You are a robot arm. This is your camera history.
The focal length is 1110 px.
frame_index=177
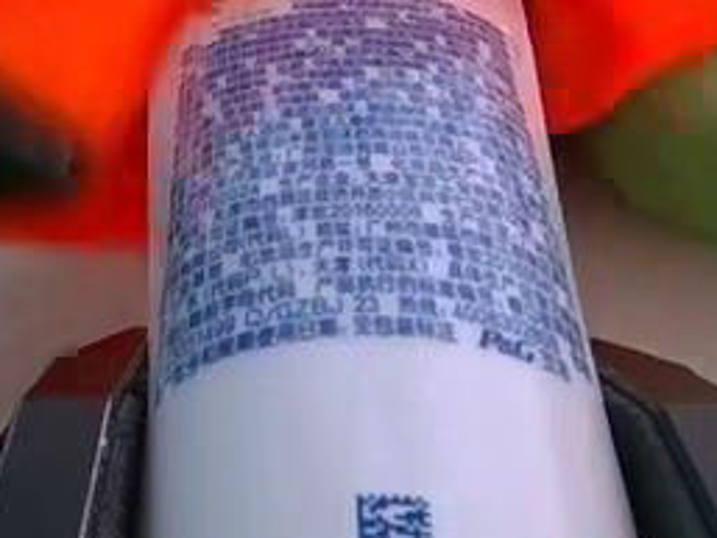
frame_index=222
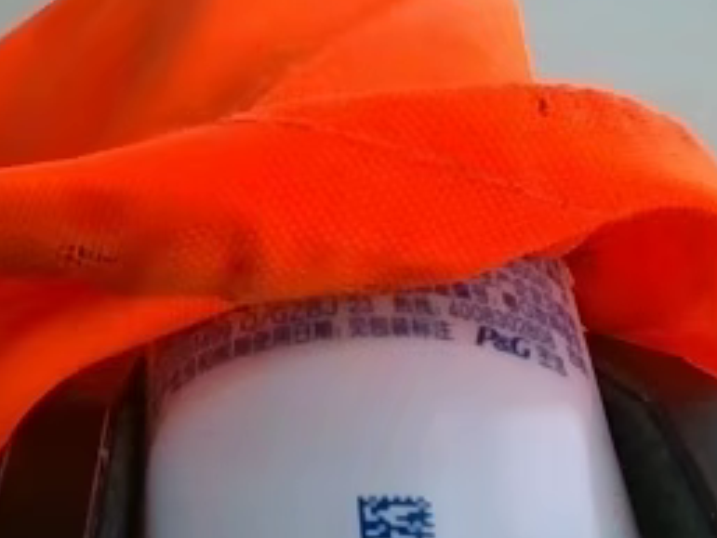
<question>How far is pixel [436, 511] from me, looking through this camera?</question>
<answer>2.4 in</answer>
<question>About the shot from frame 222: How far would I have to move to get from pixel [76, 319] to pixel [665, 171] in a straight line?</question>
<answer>1.6 in</answer>
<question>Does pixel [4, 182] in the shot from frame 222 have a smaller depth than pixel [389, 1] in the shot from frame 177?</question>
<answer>Yes</answer>
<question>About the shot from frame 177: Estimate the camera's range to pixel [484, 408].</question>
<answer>2.7 in</answer>
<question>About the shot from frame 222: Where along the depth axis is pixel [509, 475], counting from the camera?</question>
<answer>2.6 in</answer>
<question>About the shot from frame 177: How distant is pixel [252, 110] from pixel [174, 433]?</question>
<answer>1.2 in</answer>
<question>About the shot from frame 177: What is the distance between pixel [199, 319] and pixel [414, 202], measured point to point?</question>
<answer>0.7 in</answer>
